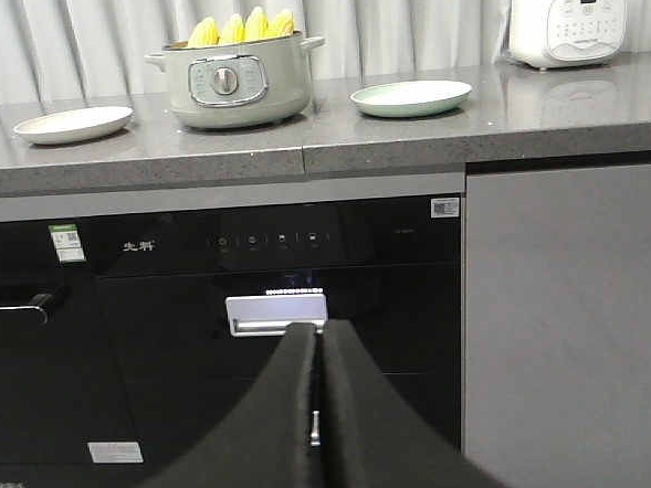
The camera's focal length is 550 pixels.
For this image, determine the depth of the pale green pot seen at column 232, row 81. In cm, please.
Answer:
82.0
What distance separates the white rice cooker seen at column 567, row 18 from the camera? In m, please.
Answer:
1.047
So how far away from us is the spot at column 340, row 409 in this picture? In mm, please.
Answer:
85
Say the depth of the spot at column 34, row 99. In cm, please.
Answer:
143.4
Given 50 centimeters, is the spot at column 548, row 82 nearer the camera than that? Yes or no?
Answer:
No
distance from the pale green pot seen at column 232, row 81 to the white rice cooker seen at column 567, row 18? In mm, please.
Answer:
670
